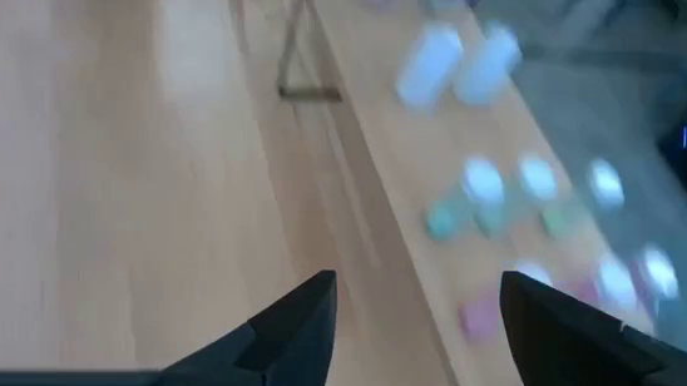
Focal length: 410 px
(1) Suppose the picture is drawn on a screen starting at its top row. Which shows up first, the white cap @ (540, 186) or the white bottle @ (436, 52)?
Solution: the white bottle
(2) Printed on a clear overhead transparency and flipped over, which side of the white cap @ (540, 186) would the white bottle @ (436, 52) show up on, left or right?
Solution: right
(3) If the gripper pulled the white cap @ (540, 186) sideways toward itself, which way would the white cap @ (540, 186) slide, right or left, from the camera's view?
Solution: left
